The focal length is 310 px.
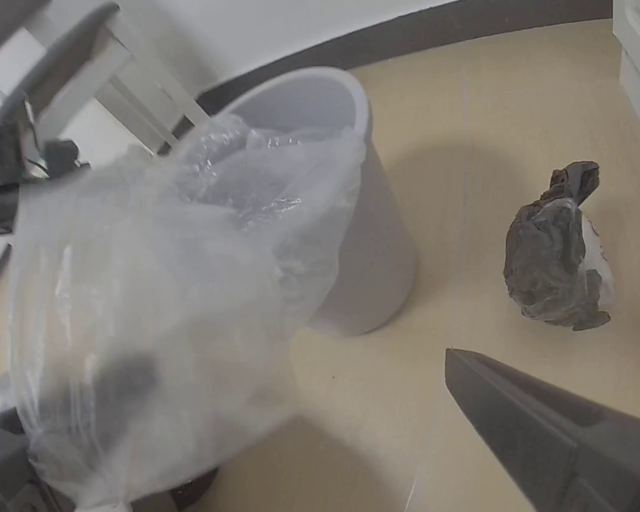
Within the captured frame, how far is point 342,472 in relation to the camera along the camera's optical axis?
0.304m

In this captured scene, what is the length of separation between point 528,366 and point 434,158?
308 mm

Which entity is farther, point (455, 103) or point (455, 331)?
point (455, 103)

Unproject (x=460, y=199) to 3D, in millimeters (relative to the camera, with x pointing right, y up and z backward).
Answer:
(188, 71, -393)

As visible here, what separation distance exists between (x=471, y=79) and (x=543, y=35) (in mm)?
194

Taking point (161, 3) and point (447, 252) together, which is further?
point (161, 3)

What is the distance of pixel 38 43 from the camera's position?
1.531 ft

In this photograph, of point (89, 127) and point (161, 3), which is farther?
point (89, 127)

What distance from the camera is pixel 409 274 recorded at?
0.355 meters

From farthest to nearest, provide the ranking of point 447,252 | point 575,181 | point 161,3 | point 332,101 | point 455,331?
point 161,3
point 447,252
point 455,331
point 332,101
point 575,181

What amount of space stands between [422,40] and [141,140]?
777mm

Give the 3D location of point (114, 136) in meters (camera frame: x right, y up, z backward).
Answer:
(-0.605, 0.334, -0.756)

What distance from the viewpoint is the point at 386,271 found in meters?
0.296

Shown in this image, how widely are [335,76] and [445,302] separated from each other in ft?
0.867

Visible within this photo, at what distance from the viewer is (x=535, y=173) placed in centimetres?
35.1

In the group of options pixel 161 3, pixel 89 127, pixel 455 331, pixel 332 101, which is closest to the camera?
pixel 332 101

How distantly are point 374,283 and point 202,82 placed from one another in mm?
907

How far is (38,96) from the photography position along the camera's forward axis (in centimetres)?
28.9

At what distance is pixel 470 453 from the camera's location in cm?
26.1

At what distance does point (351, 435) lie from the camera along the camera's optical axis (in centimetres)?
32.1

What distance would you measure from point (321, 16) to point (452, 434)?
30.42 inches

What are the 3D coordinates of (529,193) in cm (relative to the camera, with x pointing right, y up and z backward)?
(26.4, 6.9, -34.6)

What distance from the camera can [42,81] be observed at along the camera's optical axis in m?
0.279
